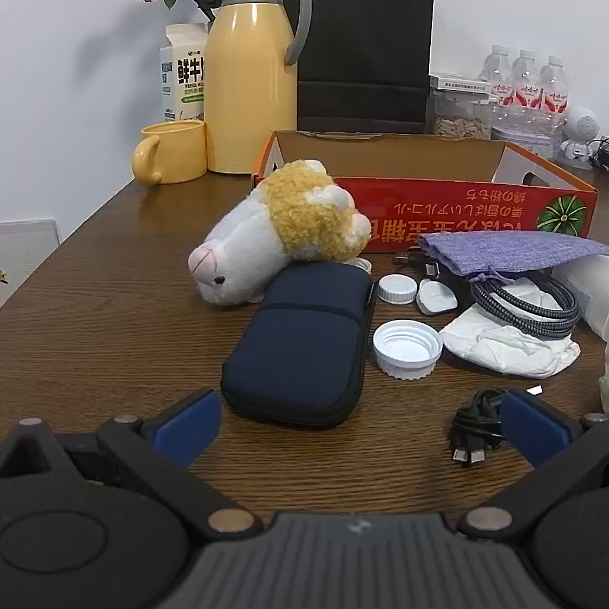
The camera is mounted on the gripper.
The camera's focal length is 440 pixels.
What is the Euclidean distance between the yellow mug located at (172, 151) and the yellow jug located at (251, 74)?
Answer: They're about 150 millimeters apart.
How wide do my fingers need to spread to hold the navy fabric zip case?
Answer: It's about 69 millimeters across.
